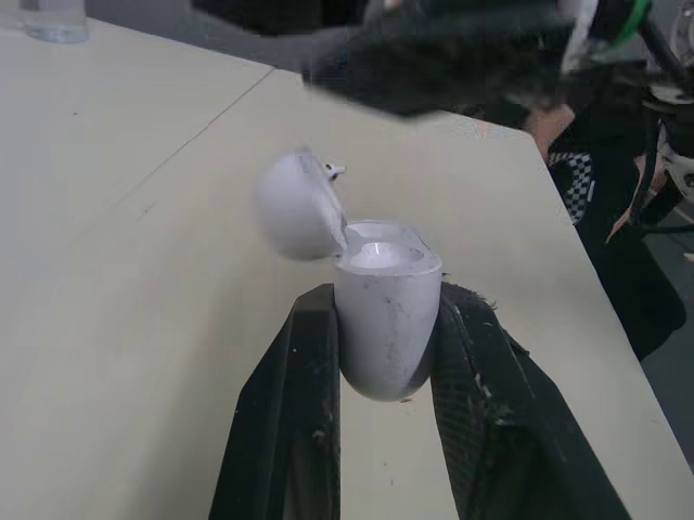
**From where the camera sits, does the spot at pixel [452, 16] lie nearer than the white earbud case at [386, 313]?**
No.

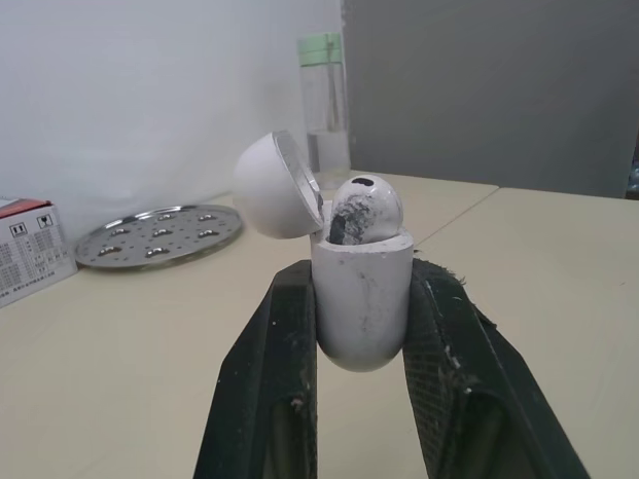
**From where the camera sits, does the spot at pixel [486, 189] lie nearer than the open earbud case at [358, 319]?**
No.

